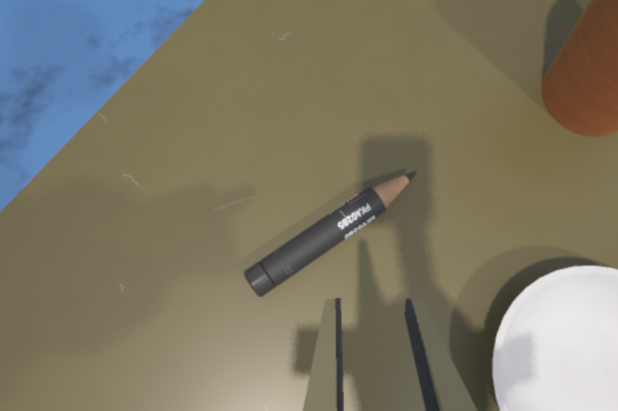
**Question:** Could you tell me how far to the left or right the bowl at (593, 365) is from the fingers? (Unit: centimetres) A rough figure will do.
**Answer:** 11cm right

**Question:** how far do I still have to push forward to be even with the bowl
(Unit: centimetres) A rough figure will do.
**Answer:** around 7cm

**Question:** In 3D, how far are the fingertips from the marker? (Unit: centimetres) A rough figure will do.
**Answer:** around 10cm

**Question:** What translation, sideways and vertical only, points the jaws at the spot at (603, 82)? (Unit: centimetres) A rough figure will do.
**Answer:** 11cm right, then 3cm up

